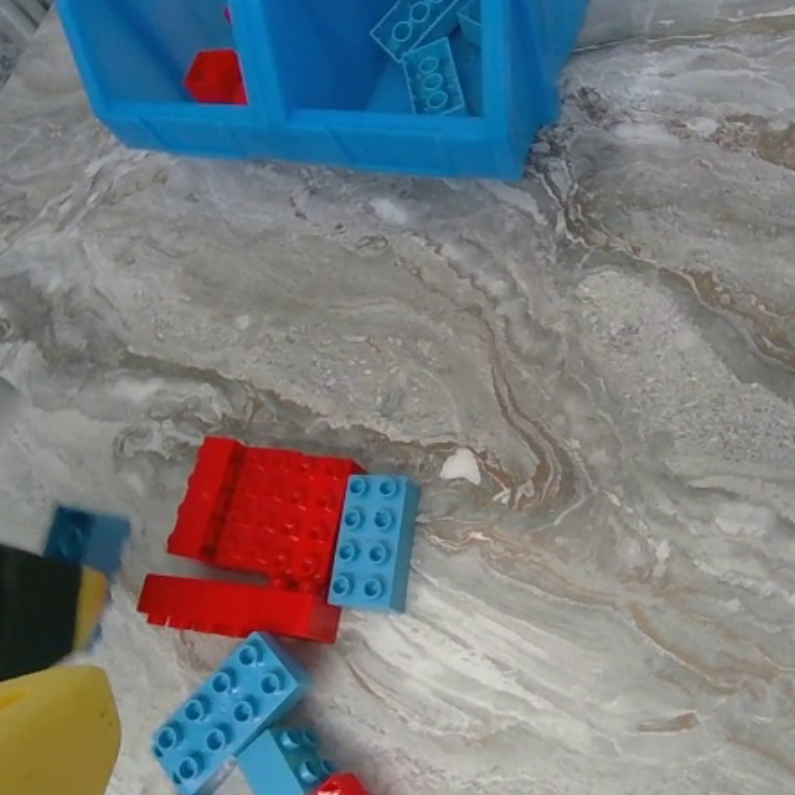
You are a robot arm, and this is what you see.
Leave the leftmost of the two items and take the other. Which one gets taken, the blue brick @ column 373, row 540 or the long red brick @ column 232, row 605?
the blue brick
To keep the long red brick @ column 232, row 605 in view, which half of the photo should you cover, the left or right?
right
